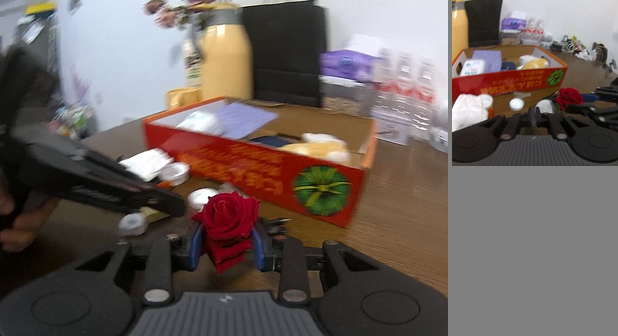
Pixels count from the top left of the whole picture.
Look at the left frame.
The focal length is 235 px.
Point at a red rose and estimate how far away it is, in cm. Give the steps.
Pixel: (227, 224)
Opposite edges: (213, 196), (246, 251)
Span in pixels = sqrt((246 - 213)^2 + (251 - 196)^2) = 64 px
Actual span: about 3.7 cm
Depth = focal length * actual span / span in pixels = 235 * 3.7 / 64 = 13.6 cm
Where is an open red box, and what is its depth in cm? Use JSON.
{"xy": [273, 164], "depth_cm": 24.4}
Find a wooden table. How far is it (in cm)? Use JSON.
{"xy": [415, 227], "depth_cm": 20.6}
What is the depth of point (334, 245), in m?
0.086
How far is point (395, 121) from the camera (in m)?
0.430
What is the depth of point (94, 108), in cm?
165.7
